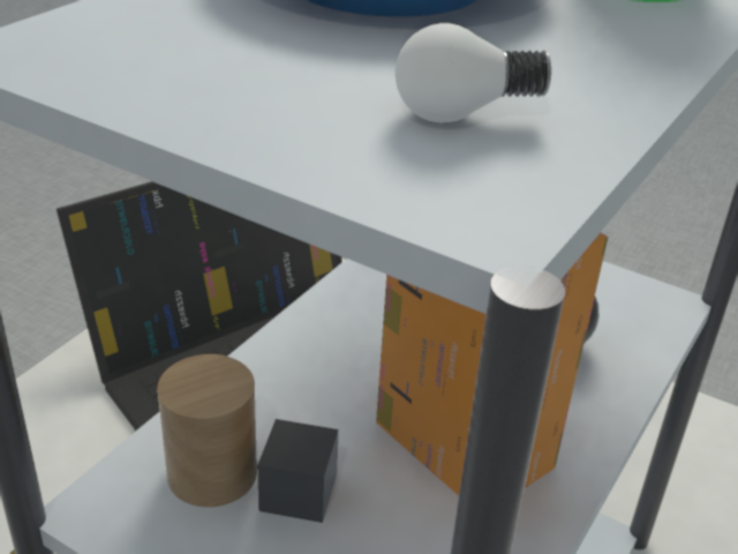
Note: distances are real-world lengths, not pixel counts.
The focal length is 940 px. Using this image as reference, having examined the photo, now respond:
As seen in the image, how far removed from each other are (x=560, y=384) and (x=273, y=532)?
183 mm

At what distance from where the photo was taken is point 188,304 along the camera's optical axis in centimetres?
107.4

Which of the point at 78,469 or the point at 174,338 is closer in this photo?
the point at 78,469

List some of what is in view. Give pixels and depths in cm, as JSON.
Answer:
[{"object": "bulb", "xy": [464, 73], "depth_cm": 32.3}, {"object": "cylinder", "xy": [209, 429], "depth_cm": 50.9}, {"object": "cube", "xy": [298, 470], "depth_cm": 51.9}]

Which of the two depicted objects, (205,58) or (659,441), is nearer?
(205,58)

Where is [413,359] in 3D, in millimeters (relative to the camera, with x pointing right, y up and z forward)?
(26, -48, 547)

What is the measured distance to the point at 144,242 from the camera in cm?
102.6

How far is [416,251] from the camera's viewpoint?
0.912 feet

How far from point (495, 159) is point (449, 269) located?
65mm

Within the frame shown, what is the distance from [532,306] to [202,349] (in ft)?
2.864

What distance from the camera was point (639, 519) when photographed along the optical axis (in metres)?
0.877

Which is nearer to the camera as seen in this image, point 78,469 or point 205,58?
point 205,58

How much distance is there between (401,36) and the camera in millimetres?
416

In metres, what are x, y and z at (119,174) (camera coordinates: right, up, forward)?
(-0.731, 0.299, 2.742)

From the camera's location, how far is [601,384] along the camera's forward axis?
0.649m

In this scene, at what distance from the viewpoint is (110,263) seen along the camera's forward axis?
3.305 ft

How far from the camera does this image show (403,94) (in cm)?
33.4

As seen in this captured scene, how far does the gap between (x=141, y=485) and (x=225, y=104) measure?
0.950 feet
